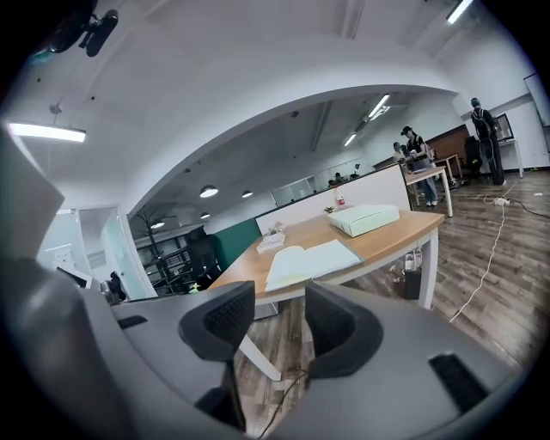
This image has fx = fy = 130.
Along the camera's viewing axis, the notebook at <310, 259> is 430 mm out.
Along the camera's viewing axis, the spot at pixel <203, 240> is 1504 mm out.
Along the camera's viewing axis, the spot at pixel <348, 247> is 415 mm out.
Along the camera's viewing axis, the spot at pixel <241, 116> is 1340 mm out.
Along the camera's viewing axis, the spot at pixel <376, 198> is 1173 mm out.
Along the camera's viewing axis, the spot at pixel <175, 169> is 1610 mm out.
